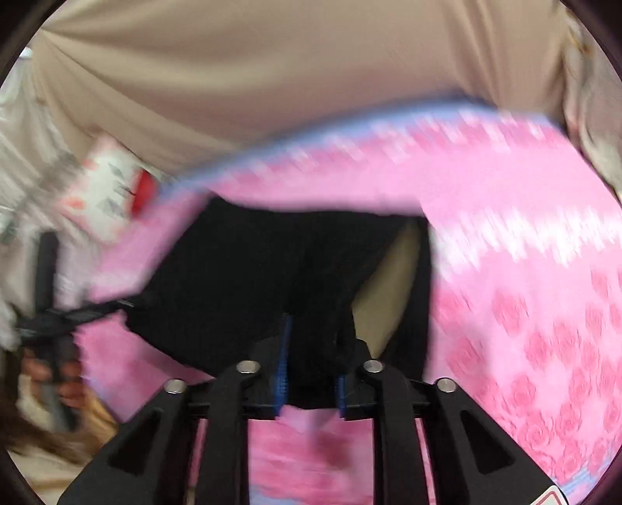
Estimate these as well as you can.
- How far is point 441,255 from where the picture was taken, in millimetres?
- around 195 millimetres
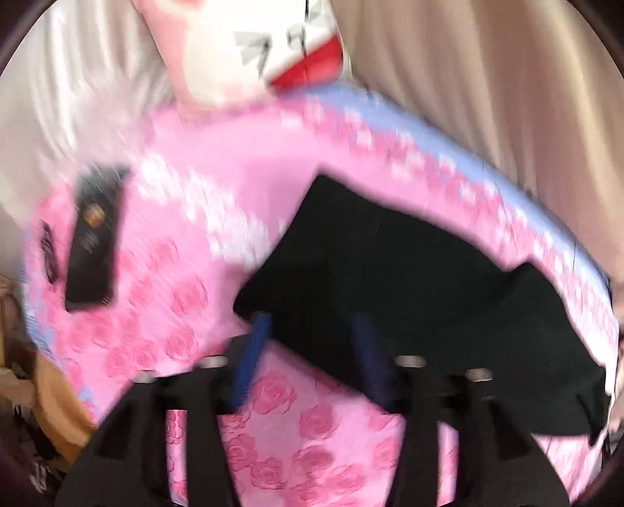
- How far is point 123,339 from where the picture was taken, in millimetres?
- around 163 millimetres
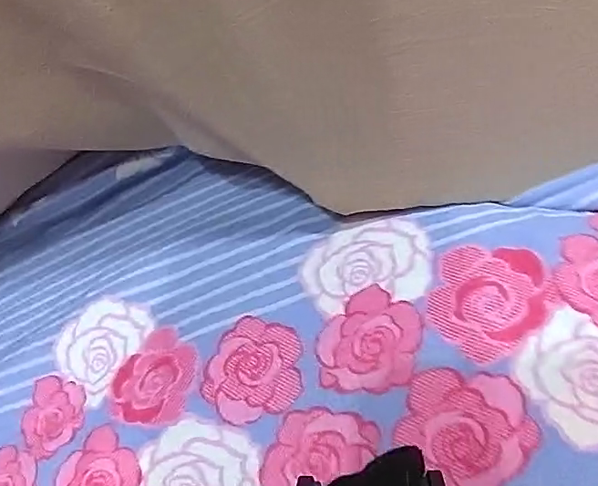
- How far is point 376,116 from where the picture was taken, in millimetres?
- around 169 millimetres
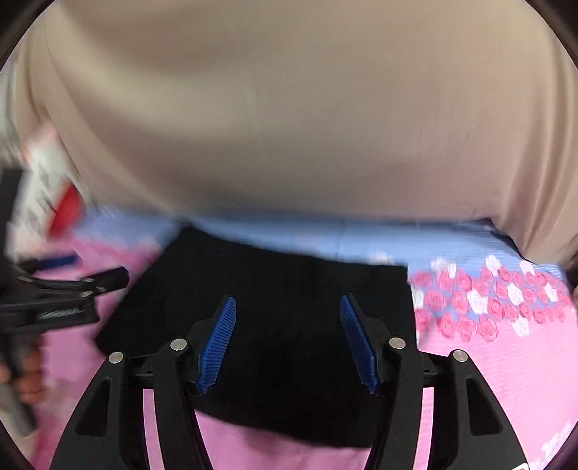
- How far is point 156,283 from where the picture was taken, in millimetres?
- around 230 millimetres
